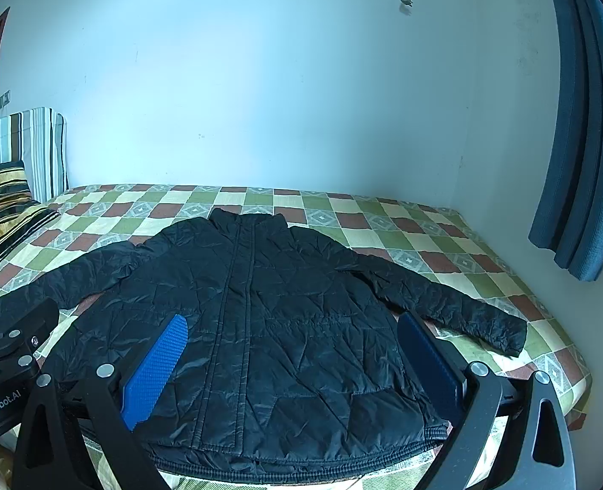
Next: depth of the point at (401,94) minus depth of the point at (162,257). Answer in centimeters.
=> Approx. 34.6 centimetres.
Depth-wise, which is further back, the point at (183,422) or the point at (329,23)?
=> The point at (329,23).
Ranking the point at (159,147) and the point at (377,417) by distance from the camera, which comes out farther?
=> The point at (159,147).
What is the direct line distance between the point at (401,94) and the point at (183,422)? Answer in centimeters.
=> Approx. 112.5 centimetres.
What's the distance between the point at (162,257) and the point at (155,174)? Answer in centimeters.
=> Approx. 61.1 centimetres.
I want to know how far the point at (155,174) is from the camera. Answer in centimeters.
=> Approx. 92.7 centimetres.
